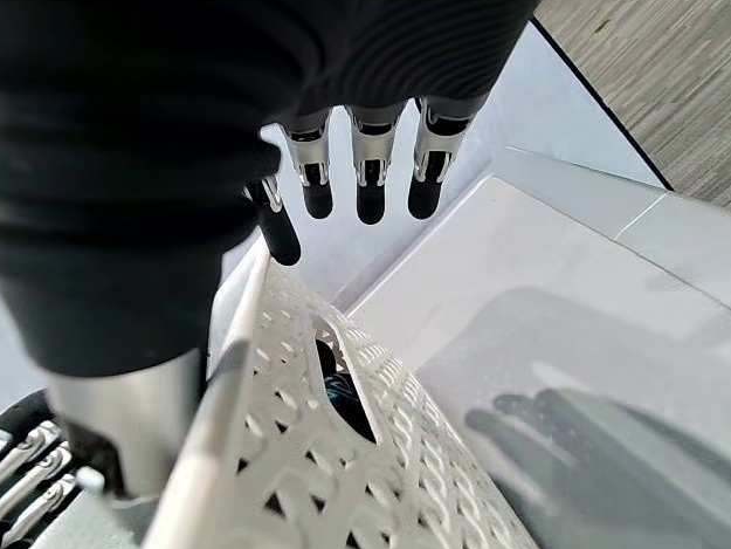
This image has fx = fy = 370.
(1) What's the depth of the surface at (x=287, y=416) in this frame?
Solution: 0.091 metres
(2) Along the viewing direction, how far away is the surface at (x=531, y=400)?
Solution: 0.240 metres
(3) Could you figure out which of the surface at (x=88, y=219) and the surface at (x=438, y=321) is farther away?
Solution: the surface at (x=438, y=321)
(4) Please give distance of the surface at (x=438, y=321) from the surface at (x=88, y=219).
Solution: 0.367 metres
